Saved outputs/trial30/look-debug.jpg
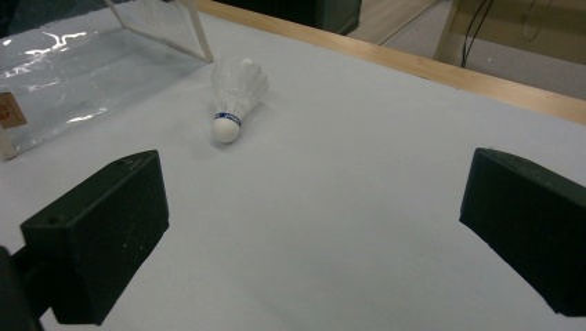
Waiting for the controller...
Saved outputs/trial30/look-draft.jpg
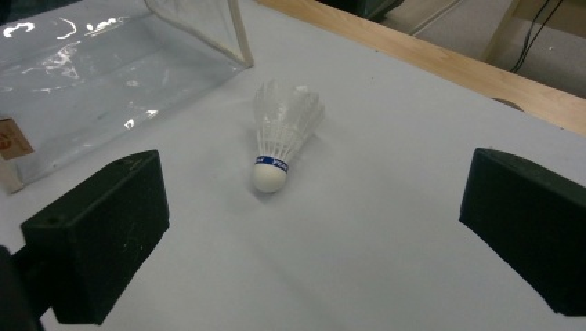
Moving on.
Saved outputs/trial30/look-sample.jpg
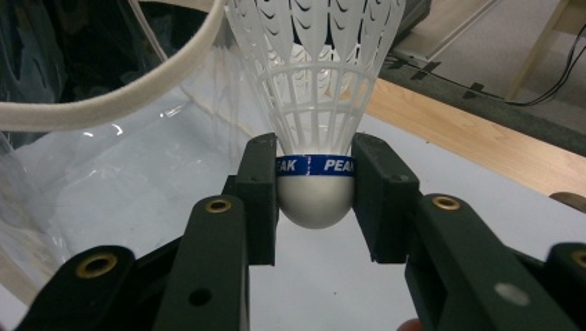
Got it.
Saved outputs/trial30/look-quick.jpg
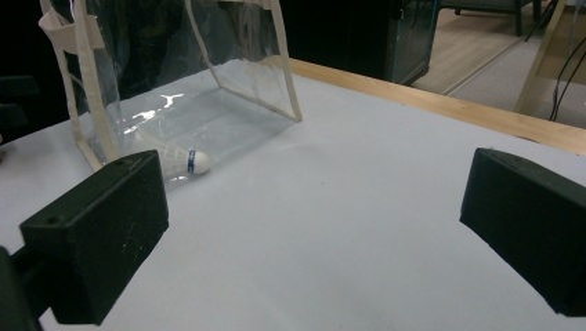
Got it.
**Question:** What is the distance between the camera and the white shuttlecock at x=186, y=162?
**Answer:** Looks like 13.5 inches.

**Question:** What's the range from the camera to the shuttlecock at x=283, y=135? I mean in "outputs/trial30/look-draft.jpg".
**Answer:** The depth is 9.0 inches.

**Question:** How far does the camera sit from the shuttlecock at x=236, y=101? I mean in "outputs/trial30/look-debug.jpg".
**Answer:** The depth is 11.5 inches.

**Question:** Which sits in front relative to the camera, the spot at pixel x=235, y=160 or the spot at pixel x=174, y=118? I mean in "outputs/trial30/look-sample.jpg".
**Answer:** The spot at pixel x=235, y=160 is the nearer one.

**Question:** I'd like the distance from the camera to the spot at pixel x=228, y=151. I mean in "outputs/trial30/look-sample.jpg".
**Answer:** Roughly 14.2 inches.

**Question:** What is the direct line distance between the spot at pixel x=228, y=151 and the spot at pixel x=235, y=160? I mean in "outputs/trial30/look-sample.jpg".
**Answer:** My estimate is 0.8 inches.

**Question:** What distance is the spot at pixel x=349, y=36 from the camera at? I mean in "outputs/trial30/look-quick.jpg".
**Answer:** It's 58.4 inches away.

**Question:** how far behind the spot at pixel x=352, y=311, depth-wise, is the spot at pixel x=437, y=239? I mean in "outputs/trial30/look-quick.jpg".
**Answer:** My estimate is 1.6 inches.

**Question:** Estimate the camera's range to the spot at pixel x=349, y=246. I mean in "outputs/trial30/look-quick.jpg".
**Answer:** I'd say 10.0 inches.

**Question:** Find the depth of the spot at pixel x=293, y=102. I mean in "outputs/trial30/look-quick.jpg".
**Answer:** I'd say 16.1 inches.

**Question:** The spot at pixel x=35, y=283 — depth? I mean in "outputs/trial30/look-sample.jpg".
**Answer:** The spot at pixel x=35, y=283 sits about 10.8 inches away.

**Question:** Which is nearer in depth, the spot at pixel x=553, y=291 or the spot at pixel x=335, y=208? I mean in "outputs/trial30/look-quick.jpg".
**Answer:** The spot at pixel x=553, y=291 is nearer the lens.

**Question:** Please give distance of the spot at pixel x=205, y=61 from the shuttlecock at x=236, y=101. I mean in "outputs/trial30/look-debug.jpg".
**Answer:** Around 6.0 inches, point to point.

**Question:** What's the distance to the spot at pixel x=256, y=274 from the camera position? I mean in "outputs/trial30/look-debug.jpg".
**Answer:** 8.0 inches from the camera.

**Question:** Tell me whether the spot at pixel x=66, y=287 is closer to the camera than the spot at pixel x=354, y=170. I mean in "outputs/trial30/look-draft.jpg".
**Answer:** Yes.

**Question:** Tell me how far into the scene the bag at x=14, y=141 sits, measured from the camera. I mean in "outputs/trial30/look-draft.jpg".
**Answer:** Around 8.5 inches.

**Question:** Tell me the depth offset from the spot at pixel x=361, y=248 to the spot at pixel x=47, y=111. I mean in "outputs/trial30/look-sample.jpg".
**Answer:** That's about -6.8 inches.

